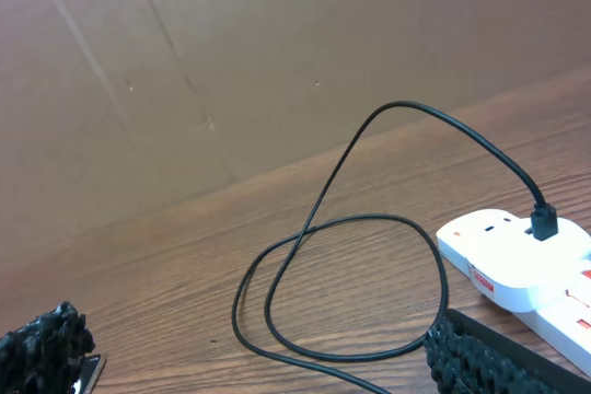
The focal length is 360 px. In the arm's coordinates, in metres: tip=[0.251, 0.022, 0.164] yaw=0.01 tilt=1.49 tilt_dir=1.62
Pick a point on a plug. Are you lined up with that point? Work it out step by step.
Plug: pixel (543, 222)
Spot straight below the gripper: below the image
Offset right in the image ≈ 0.143 m
Offset up in the image ≈ 0.119 m
Image right, in the arm's axes = (cos(yaw), sin(yaw)) = (cos(0.01), sin(0.01)) = (1.000, 0.010)
Image up, in the arm's axes = (-sin(yaw), cos(yaw)) = (-0.010, 1.000)
Move = offset right × image right + offset up × image up = 0.143 × (1.000, 0.010) + 0.119 × (-0.010, 1.000) = (0.142, 0.120) m
New position = tip + move = (0.251, 0.022) + (0.142, 0.120) = (0.393, 0.142) m
Length of the move = √(0.142² + 0.120²) = 0.186 m
Lined up (within 0.02 m)? 0.186 ≥ 0.02, so no
